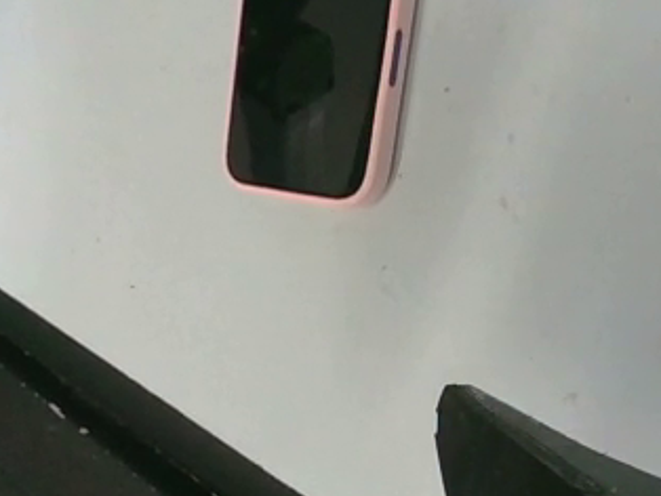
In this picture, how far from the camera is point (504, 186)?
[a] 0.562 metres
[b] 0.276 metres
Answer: b
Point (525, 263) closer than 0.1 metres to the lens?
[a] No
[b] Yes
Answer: a
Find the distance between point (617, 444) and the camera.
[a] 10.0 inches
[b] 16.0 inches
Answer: a
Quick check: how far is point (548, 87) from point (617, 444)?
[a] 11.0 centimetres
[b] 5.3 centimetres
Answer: a
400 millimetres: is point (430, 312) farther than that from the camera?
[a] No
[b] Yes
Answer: a
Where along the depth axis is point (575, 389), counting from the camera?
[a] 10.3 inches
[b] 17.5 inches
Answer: a
